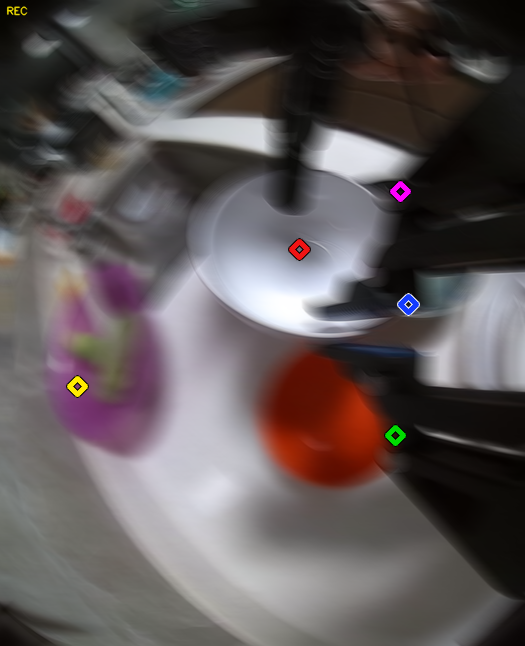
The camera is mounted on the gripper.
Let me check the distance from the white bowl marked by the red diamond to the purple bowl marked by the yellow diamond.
About 33.6 centimetres
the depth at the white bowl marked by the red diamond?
About 17.9 centimetres
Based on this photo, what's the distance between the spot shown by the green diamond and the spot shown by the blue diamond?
About 4.3 centimetres
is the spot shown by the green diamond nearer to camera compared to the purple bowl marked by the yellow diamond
Yes
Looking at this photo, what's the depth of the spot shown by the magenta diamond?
About 6.1 centimetres
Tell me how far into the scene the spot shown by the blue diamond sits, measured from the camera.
About 6.9 centimetres
